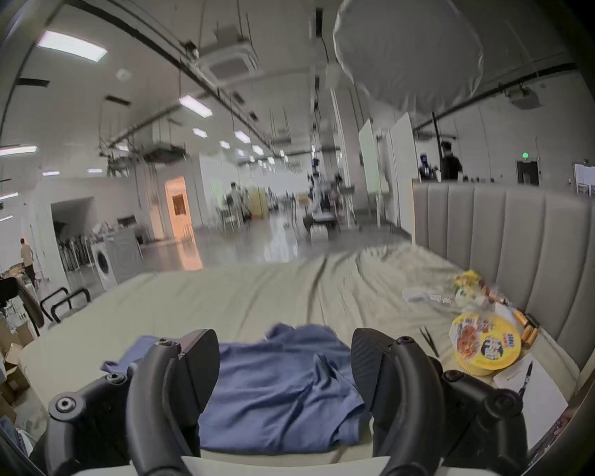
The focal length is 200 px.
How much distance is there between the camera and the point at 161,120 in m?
5.487

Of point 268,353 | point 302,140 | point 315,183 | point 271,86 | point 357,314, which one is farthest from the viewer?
point 302,140

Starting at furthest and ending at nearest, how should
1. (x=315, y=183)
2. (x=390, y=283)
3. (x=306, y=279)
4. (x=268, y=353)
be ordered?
(x=315, y=183)
(x=306, y=279)
(x=390, y=283)
(x=268, y=353)

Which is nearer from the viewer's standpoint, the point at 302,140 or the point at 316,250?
the point at 316,250

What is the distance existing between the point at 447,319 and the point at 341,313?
32.0 centimetres

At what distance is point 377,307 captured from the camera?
555mm

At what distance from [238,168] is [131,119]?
15.869ft

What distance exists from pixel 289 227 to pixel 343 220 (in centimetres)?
146.0

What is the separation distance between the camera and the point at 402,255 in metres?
0.921

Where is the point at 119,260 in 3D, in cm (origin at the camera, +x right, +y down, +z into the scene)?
(-239.1, 27.6, 193.1)

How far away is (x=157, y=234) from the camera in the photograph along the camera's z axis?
6.418 meters

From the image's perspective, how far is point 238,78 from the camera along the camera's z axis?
2828mm

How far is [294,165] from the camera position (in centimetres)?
707.2

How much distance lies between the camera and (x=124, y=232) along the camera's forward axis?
205.2 cm

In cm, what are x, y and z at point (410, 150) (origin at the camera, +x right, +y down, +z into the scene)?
(155.9, -120.6, 227.5)

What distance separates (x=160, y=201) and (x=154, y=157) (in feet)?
5.964

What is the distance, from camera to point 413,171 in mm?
2333

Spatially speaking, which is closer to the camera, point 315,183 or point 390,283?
point 390,283

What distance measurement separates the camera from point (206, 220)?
6772 mm

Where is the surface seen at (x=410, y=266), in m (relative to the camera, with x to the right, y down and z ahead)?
(0.499, 0.119, 0.777)

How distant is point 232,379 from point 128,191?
8.525 meters

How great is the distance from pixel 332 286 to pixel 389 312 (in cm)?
26.1

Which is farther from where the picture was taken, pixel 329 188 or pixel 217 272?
pixel 329 188
